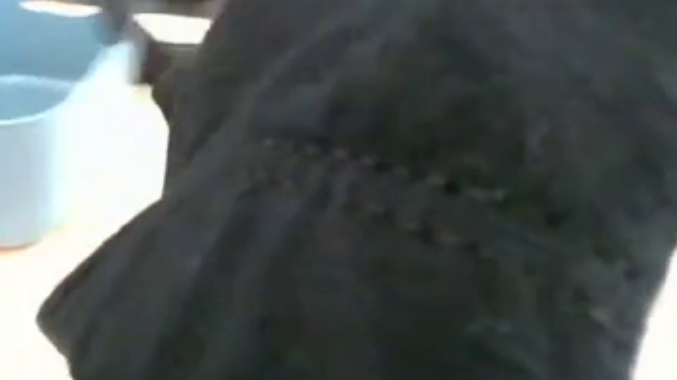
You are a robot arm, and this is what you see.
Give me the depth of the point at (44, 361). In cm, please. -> 37.1
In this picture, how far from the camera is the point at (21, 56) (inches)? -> 22.9
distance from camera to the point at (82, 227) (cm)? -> 46.5
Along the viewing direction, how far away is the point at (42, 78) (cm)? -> 59.3
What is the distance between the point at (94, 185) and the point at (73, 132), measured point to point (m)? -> 0.105
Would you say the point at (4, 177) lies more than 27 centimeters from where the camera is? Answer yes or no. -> yes
